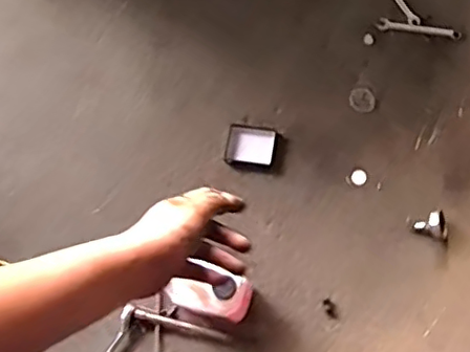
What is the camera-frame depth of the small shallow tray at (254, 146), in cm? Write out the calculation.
Opposite edges: (226, 143), (276, 150)
True size across the line of sight: about 12.0 cm
Size in the image = sqrt((276 - 226)^2 + (150 - 143)^2) = 50 px
Focal length: about 620 px
Distance = focal length * true size / size in the image = 620 * 12.0 / 50 = 148.8 cm
